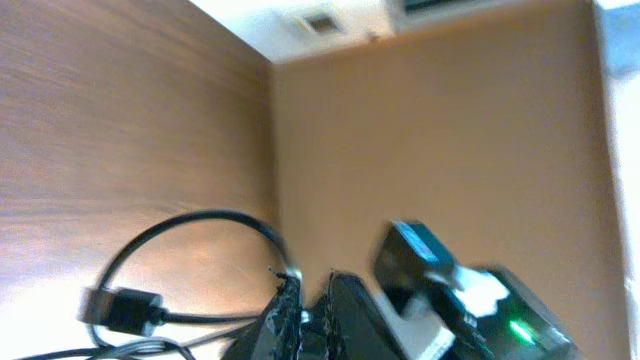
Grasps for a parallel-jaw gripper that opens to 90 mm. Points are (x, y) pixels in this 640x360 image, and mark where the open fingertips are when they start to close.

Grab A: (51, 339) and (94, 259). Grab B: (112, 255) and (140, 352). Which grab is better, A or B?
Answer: B

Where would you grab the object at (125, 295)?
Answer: [[99, 348], [132, 275]]

